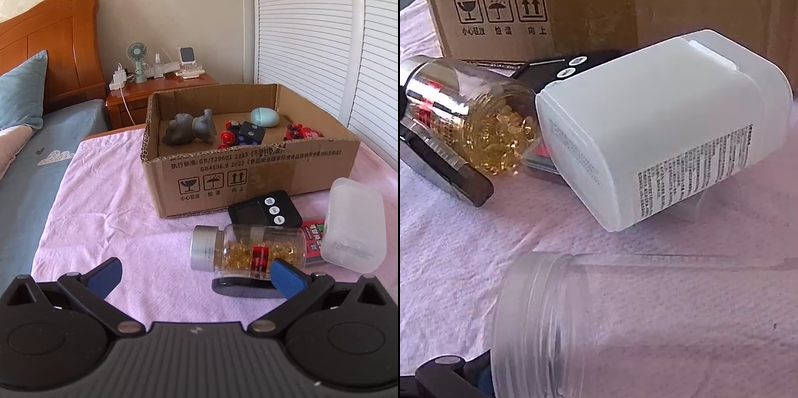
Prompt: What distance is point 463,204 from the camera at?
A) 21.4 centimetres
B) 12.7 centimetres
Response: A

Prompt: distance camera point 746,123
A) 16.2 centimetres
B) 27.4 centimetres
Response: A

Prompt: Camera-to-point 438,1 range?
A) 28.2 centimetres
B) 49.9 centimetres
C) 88.2 centimetres
Response: A

Prompt: Depth of point 647,32 from the viewer?
A) 36.2 centimetres
B) 24.5 centimetres
C) 79.0 centimetres
D) 53.5 centimetres
Response: B

Prompt: Checking: how far is point 438,1 from point 411,68?
A) 2.3 centimetres
B) 7.5 centimetres
C) 4.1 centimetres
Response: B

